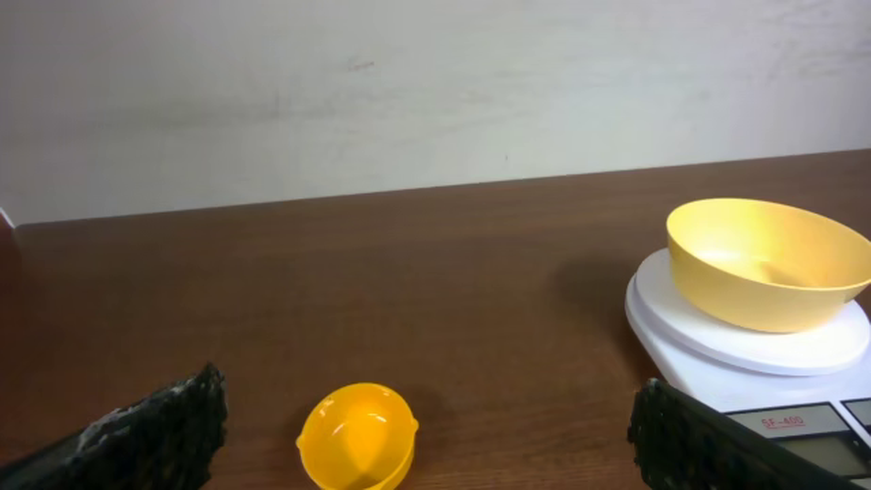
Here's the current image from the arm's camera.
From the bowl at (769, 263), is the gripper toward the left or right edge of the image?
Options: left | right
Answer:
left
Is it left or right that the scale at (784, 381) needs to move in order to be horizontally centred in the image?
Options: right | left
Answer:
left
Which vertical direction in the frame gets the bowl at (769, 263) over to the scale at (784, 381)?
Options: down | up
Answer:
down
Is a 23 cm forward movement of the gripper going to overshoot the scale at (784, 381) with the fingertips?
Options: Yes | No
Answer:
Yes
